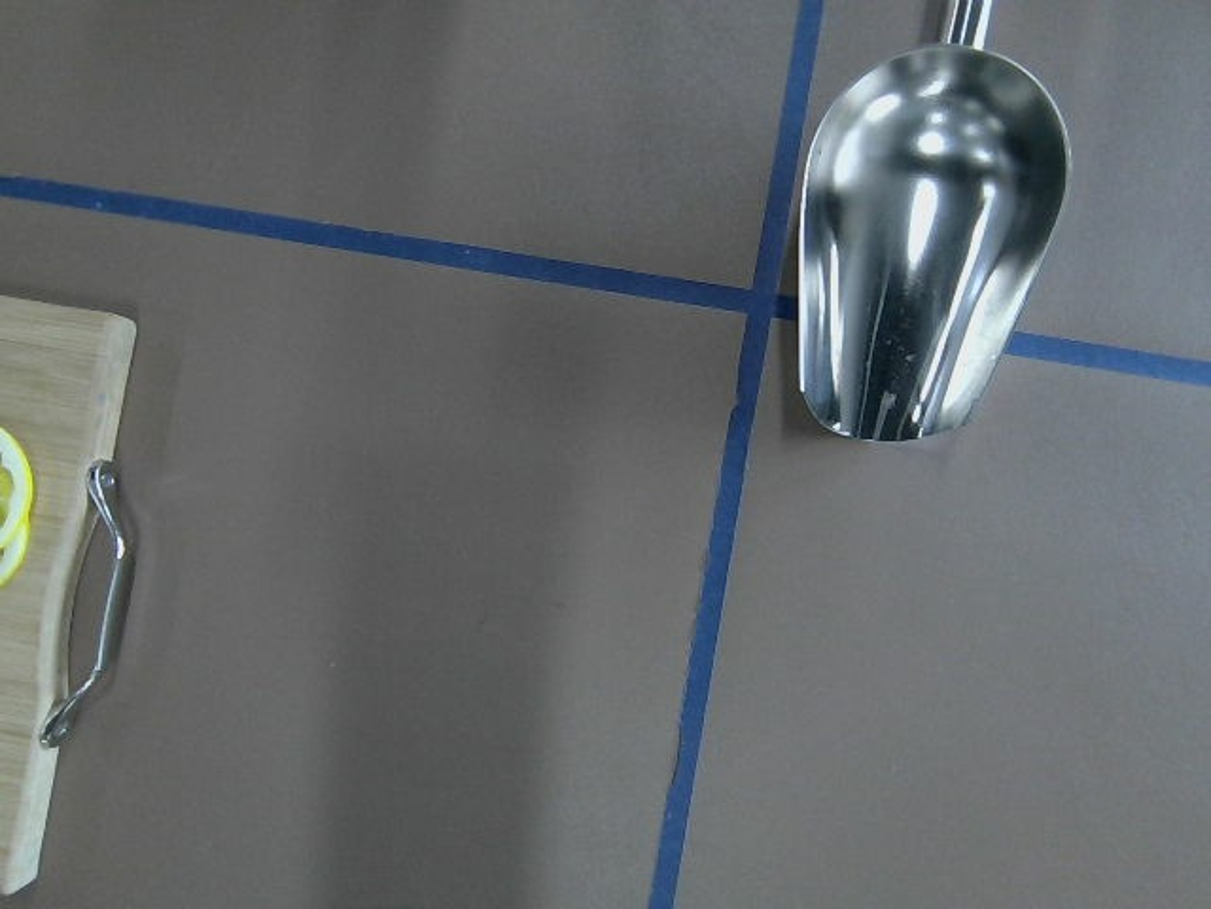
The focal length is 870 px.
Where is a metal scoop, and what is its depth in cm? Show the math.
Position in the image: (926, 235)
Opposite edges: (803, 180), (1041, 262)
Size in the image = sqrt((1041 - 803)**2 + (262 - 180)**2) = 252 px
Actual size ~ 9.5 cm
Distance from the camera = focal length * actual size / size in the image = 870 * 9.5 / 252 = 32.8 cm
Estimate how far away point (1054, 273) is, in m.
0.360
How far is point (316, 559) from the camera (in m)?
0.367
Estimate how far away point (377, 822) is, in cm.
36.2
